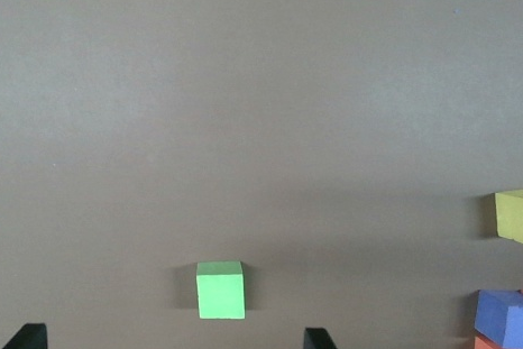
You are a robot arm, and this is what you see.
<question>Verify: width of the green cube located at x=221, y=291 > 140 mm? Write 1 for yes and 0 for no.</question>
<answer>0</answer>
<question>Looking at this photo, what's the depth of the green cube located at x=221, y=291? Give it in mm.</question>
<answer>Its depth is about 560 mm.</answer>
